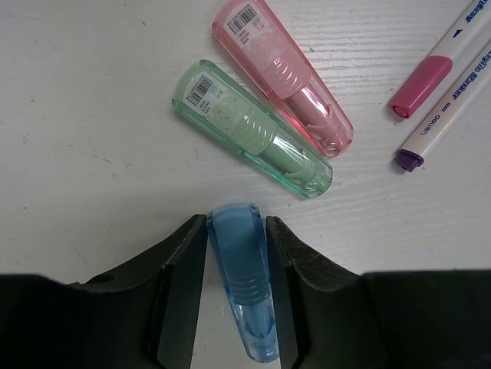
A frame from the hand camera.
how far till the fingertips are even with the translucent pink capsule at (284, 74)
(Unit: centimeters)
approximately 4.3 cm
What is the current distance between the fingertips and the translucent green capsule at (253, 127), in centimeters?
approximately 4.6 cm
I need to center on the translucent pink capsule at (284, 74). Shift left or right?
right
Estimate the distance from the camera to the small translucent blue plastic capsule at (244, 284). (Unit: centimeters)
approximately 14.5 cm
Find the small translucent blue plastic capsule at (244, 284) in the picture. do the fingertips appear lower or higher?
higher
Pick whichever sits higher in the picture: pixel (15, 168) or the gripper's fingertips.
pixel (15, 168)
